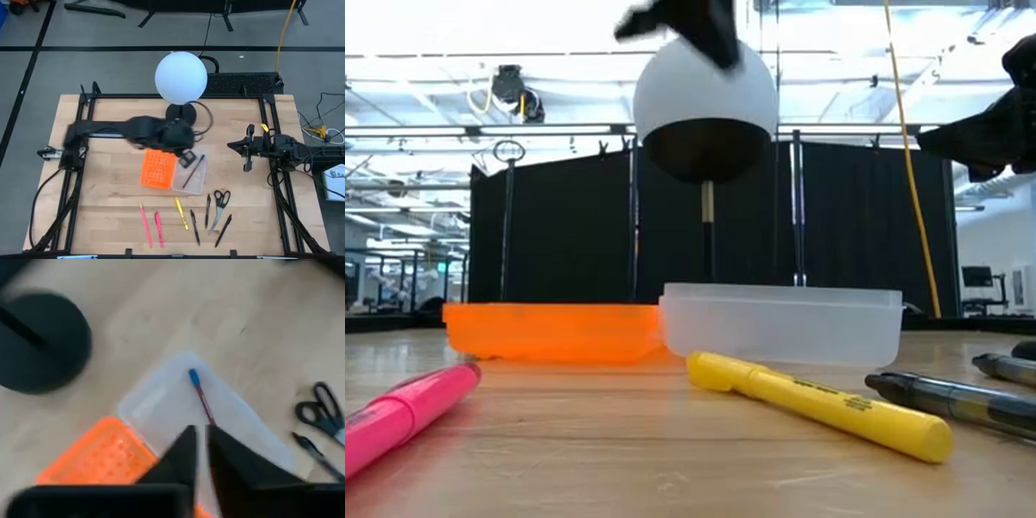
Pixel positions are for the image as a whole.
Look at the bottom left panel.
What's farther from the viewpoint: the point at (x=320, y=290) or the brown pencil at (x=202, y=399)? the point at (x=320, y=290)
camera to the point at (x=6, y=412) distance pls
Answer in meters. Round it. 0.34 m
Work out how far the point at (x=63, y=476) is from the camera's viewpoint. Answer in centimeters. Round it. 32 cm
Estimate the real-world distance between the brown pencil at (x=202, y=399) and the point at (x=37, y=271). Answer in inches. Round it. 13 in
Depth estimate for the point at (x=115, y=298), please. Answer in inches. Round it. 15 in
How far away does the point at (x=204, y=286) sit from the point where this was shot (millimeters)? 397 mm
